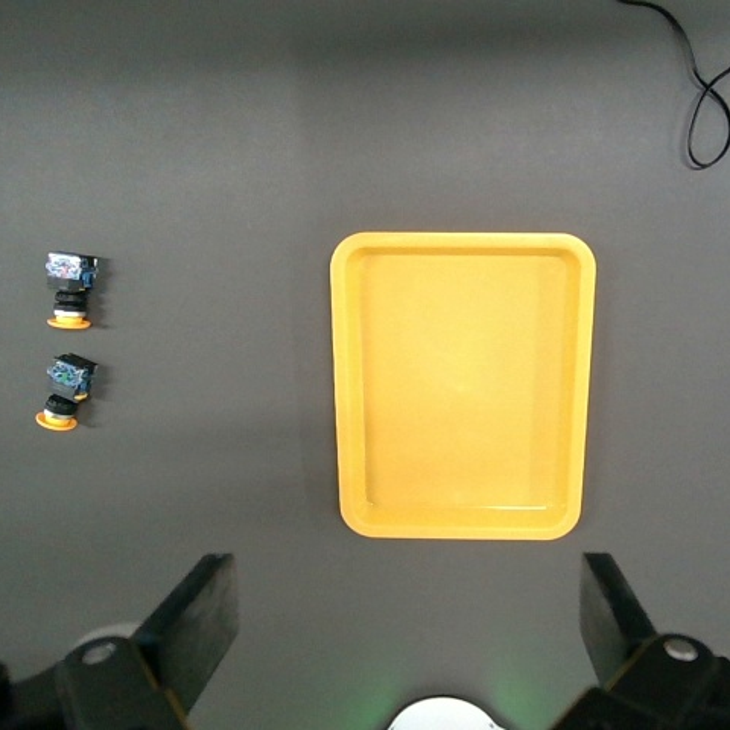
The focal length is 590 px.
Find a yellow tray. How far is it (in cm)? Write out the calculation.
Pixel: (463, 382)
Edges: (463, 233), (463, 539)
Span in pixels = 539 - 233 = 306 px
Real span ~ 33.5 cm
Depth = focal length * real span / span in pixels = 590 * 33.5 / 306 = 64.6 cm
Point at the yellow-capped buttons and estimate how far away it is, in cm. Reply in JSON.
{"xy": [67, 291], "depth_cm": 61.2}
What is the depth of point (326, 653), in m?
0.729
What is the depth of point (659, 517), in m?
0.674
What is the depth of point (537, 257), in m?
0.611
